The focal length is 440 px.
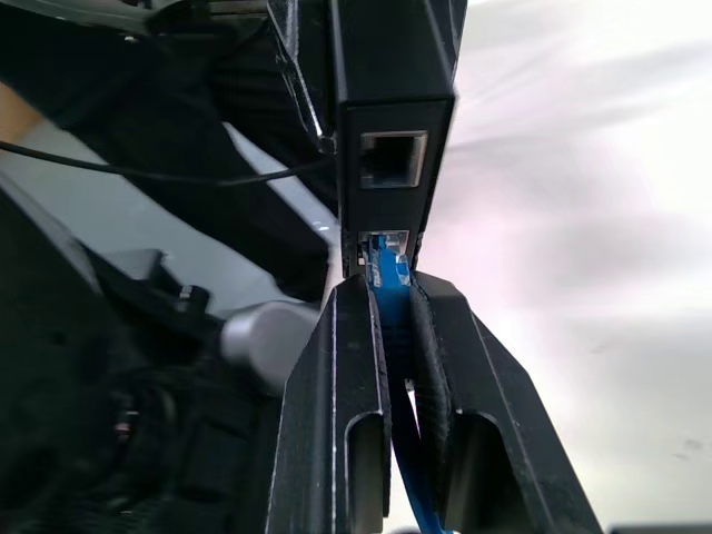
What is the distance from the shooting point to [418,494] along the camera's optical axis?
72 mm

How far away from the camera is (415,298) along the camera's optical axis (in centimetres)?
8.2

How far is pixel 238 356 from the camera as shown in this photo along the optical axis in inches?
16.50

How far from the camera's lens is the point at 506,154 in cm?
27.6

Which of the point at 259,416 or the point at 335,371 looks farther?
the point at 259,416

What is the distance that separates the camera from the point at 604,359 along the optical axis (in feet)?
0.606

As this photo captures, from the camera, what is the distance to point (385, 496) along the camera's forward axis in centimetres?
6.3

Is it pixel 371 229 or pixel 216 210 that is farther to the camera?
pixel 216 210

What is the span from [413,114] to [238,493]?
363 mm

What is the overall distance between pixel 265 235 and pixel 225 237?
0.076m

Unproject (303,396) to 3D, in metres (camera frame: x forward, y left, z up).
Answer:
(0.063, 0.007, -0.019)

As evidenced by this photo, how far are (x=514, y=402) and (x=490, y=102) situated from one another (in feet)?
0.962

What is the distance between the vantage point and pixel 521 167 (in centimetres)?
26.5

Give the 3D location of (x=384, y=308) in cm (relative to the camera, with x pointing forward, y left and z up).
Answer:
(8.6, -0.7, -0.8)

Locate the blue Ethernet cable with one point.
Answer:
[389,279]

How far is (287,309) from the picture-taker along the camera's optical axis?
44.6 cm

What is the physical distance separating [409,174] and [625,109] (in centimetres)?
25.1
